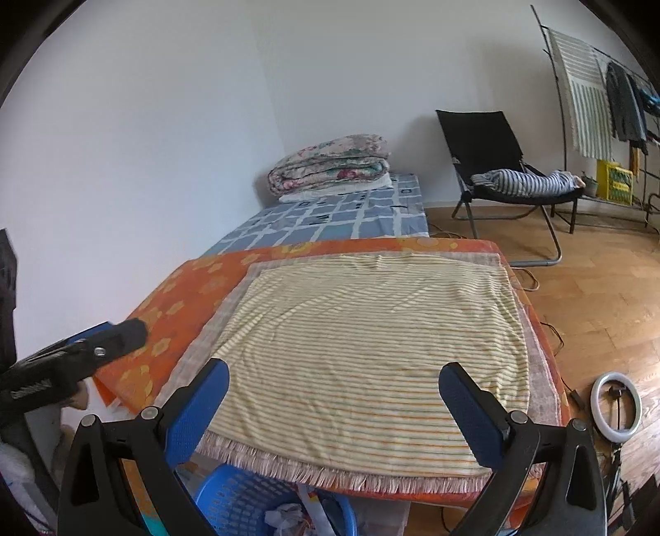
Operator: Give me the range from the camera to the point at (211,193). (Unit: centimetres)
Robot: It's 116.1 cm away.
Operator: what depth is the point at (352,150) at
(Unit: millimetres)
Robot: It's 1226 mm away.
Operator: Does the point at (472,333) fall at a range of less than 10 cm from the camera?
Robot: no
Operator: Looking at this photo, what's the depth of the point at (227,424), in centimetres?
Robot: I'd say 31.1 cm.
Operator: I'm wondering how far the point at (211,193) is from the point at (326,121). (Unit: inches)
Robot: Close to 42.5 in.
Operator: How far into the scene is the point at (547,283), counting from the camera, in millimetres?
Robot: Estimated at 829 mm.
